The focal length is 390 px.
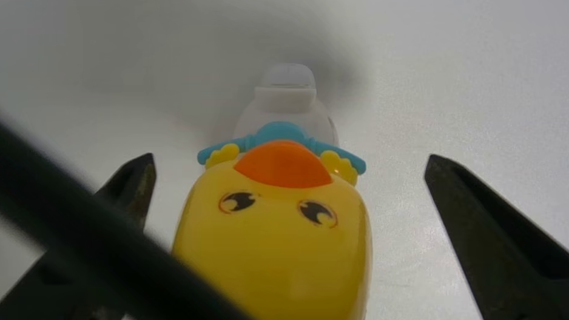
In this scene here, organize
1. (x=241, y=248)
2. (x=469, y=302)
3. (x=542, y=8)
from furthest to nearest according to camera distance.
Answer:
(x=469, y=302), (x=542, y=8), (x=241, y=248)

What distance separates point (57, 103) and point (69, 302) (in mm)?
149

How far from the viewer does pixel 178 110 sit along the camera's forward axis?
0.601 feet

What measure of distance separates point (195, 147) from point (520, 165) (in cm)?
14.9

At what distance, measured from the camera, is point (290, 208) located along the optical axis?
0.262ft

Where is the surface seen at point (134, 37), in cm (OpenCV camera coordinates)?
(-6.9, -5.6, 17.7)

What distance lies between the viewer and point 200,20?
175 millimetres

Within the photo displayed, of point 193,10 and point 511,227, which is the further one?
point 193,10

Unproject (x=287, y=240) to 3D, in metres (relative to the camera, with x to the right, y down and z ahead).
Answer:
(0.001, 0.015, 0.075)

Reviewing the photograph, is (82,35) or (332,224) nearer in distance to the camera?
(332,224)

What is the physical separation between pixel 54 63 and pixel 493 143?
207 mm

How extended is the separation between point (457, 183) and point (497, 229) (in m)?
0.020

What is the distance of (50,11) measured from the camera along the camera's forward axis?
0.580 feet

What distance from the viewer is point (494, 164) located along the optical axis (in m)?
0.181

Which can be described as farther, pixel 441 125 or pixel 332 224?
pixel 441 125

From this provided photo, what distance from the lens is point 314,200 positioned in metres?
0.083

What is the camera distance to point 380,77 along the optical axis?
176 mm

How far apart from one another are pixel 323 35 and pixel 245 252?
12.5 cm

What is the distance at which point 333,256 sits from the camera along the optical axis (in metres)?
0.075

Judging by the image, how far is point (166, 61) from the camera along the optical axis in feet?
0.587

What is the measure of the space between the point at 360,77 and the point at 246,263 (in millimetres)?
125

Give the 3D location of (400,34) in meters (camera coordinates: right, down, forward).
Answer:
(0.049, -0.053, 0.172)

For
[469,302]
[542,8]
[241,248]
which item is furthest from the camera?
[469,302]
